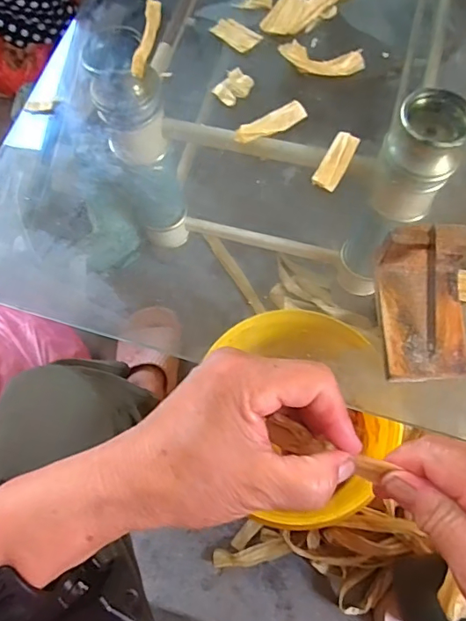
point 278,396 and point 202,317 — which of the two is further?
point 202,317

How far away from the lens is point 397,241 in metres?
0.365

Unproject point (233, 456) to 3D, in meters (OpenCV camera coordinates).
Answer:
(0.000, 0.062, 0.210)

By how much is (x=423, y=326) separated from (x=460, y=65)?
0.581 metres

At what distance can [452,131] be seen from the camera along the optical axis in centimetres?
49.2

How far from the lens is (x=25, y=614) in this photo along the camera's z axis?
21.9 centimetres

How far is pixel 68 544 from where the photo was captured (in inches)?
8.35

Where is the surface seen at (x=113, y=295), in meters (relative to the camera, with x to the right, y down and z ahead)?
(-0.209, -0.027, 0.861)

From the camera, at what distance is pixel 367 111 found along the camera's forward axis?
0.492m

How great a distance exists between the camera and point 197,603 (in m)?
0.742

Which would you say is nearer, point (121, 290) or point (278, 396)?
point (278, 396)

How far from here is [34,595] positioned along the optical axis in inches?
8.73

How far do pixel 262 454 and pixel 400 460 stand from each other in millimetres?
70

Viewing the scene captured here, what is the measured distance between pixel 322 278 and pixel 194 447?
2.379 feet

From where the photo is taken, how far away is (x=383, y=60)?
1.614 feet

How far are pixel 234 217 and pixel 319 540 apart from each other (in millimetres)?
571

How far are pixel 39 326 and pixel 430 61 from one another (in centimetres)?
68.2

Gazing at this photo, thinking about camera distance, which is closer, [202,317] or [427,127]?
[427,127]

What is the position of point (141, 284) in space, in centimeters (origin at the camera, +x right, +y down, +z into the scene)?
(-16.6, -4.7, 88.8)

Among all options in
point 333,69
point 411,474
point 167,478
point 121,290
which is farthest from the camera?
point 121,290

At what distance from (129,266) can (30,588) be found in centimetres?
69.2

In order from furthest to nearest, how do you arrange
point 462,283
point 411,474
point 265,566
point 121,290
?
point 121,290, point 265,566, point 462,283, point 411,474

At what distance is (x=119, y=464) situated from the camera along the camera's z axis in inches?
8.48
